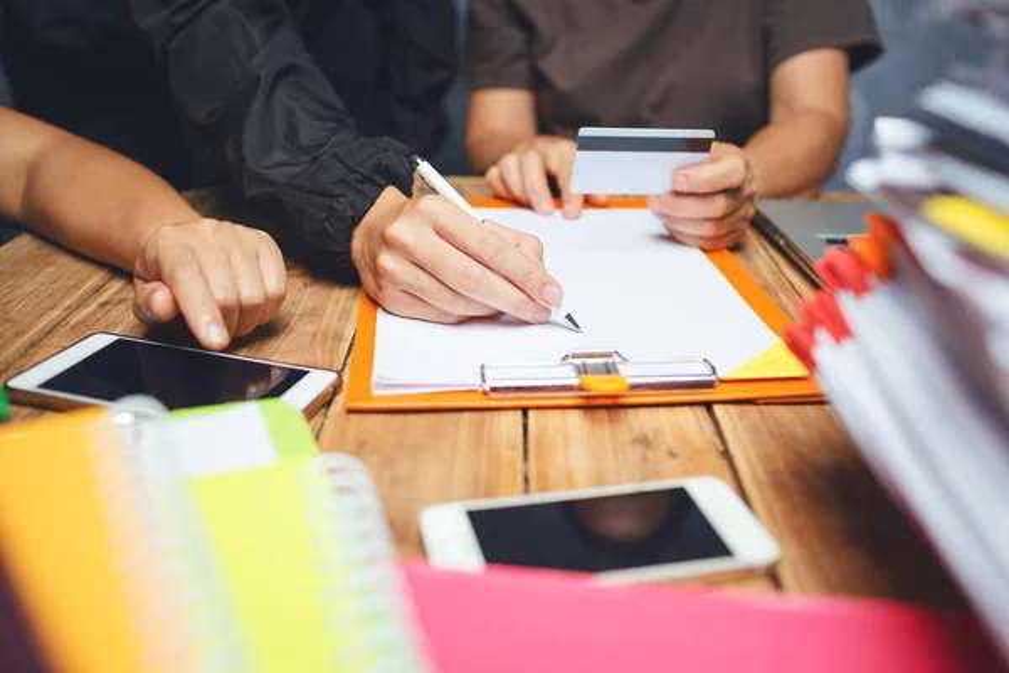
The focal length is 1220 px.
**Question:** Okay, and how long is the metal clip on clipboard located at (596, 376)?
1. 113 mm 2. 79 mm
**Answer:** 1

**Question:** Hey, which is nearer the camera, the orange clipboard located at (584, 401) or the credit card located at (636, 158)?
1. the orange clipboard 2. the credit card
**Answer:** 1

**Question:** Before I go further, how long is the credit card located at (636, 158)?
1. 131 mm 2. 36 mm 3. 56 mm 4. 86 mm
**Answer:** 4

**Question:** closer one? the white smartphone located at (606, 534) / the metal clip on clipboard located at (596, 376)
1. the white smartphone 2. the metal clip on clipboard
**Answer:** 1

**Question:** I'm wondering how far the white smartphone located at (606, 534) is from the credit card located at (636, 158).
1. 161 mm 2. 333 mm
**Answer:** 2

